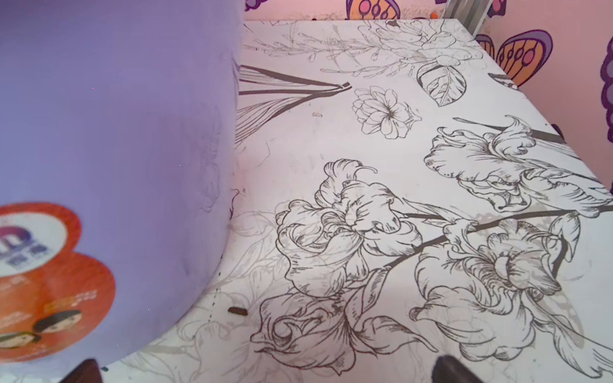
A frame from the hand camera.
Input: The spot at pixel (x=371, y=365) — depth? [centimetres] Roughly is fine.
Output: 17 centimetres.
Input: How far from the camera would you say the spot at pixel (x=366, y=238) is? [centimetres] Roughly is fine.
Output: 22 centimetres.
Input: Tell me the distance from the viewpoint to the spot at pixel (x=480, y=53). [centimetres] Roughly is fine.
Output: 37 centimetres.
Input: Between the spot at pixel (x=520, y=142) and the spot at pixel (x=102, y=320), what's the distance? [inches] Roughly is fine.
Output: 12 inches.
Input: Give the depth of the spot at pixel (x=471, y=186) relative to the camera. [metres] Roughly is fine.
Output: 0.26 metres.
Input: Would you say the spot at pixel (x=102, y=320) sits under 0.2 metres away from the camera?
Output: Yes.
